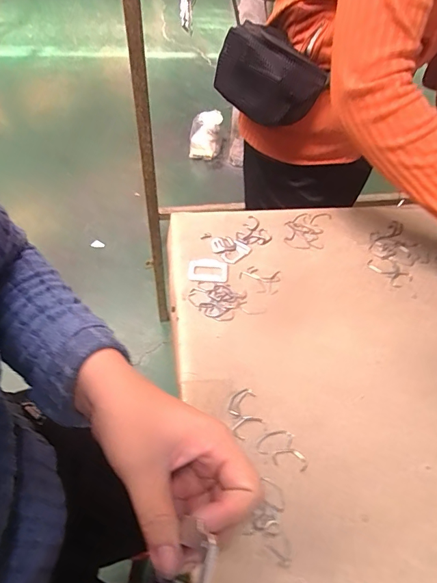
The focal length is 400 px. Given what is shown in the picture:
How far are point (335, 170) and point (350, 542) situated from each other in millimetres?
555

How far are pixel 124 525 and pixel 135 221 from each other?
54.52 inches

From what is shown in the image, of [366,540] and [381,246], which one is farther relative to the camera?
[381,246]

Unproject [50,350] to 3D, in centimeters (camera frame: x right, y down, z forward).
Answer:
(-11.7, 4.1, 27.6)

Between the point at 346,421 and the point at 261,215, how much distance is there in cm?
32.5

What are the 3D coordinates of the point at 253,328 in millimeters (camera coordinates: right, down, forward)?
(42, 47, 493)

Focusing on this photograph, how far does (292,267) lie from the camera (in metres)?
0.561

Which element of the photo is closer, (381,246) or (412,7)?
(412,7)

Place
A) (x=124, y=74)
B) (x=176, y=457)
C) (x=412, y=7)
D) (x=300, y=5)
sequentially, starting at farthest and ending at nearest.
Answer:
(x=124, y=74) > (x=300, y=5) > (x=412, y=7) > (x=176, y=457)

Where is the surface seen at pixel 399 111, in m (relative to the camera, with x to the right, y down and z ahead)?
(0.192, -0.190, 0.448)

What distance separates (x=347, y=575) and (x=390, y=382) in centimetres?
20.3

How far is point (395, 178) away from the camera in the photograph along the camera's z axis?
1.624 ft

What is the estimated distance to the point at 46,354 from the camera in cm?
27.8

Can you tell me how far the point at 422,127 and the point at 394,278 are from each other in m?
0.193

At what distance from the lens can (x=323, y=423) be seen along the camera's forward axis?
422 millimetres

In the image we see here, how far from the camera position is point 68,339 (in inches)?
10.79

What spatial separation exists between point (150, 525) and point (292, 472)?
227 mm

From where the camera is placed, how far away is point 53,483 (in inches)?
13.24

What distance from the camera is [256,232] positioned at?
0.596 meters

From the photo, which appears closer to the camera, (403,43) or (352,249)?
(403,43)

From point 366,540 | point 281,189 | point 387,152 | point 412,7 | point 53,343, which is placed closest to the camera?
point 53,343

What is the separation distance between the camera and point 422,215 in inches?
24.95

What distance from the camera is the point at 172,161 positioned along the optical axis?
2.059 m
